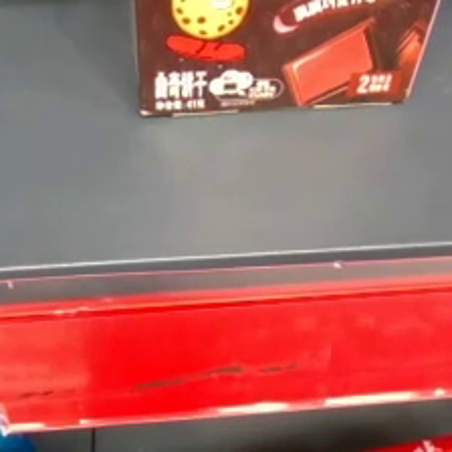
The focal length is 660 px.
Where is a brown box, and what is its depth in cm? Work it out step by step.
Location: (271, 33)
Endpoints: (138, 37), (426, 37)
Span in pixels = 426 − 138 = 288 px
True span ≈ 8.7 cm
Depth = focal length × true span / span in pixels = 660 × 8.7 / 288 = 19.9 cm
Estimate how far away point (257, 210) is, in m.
0.191
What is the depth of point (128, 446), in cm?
57.2
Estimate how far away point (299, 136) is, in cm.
20.8
